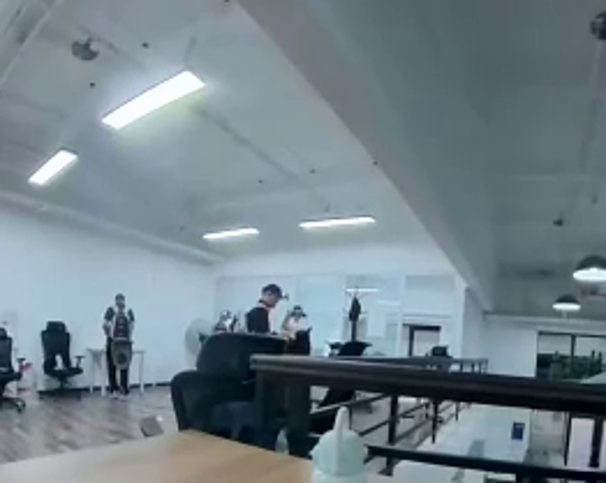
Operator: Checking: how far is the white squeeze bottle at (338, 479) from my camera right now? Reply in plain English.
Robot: Estimated at 1.3 feet.
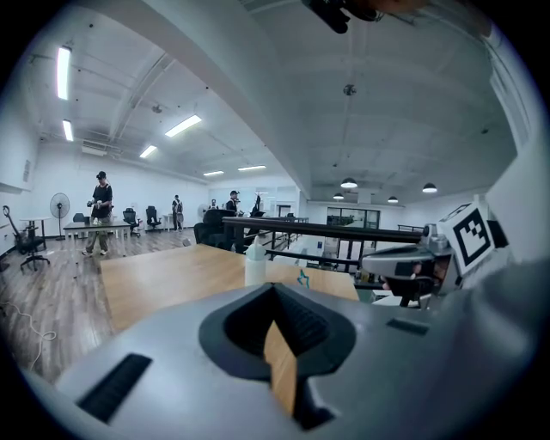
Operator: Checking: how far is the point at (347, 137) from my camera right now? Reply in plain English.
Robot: Estimated at 10.7 feet.
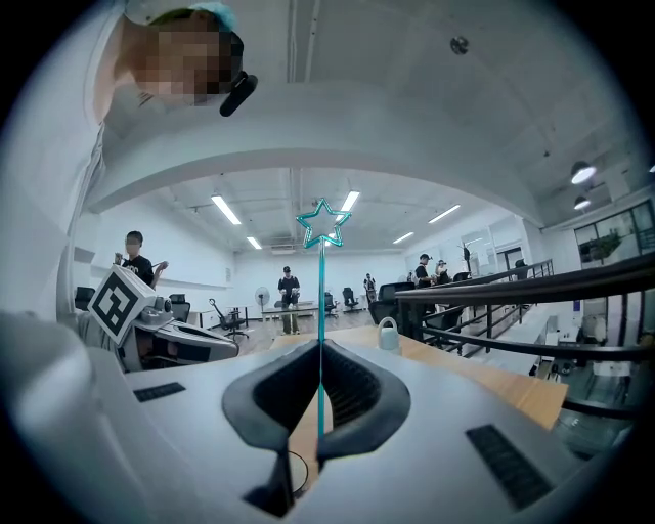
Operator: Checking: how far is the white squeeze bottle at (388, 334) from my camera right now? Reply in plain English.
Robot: Estimated at 1.4 feet.
